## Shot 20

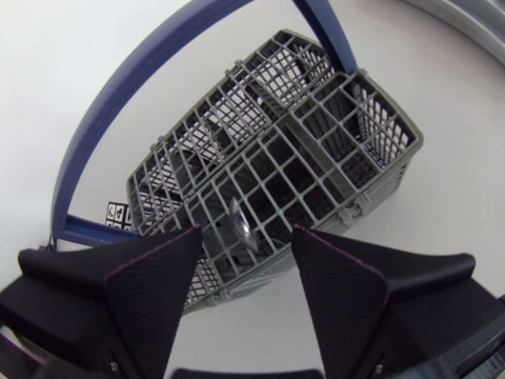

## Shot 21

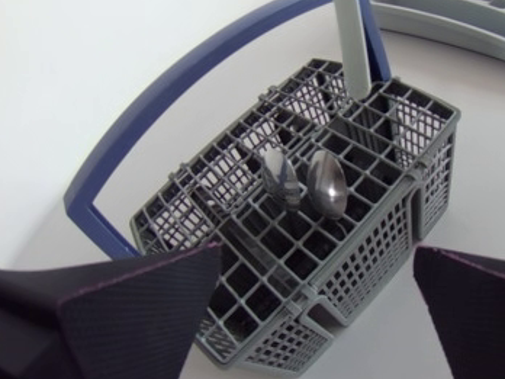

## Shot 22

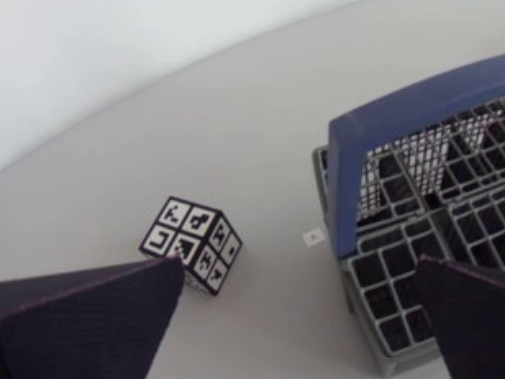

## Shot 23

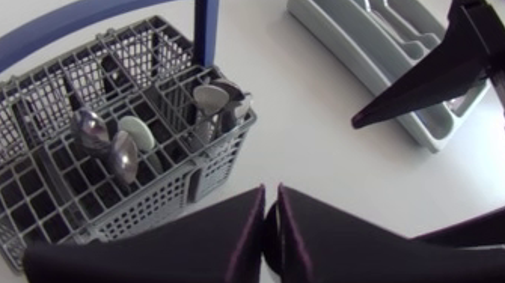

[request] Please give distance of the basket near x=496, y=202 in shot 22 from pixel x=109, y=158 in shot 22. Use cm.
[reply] about 47.8 cm
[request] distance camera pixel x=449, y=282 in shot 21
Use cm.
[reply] about 7.6 cm
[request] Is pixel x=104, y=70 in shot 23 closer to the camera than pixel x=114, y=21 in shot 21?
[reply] yep
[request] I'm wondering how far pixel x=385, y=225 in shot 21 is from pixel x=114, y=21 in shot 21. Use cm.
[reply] about 58.9 cm
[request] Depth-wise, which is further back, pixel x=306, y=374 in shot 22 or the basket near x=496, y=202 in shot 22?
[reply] pixel x=306, y=374 in shot 22
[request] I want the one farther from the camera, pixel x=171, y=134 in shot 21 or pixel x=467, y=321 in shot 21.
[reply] pixel x=171, y=134 in shot 21
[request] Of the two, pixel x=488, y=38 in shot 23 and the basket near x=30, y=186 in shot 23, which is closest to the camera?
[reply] pixel x=488, y=38 in shot 23
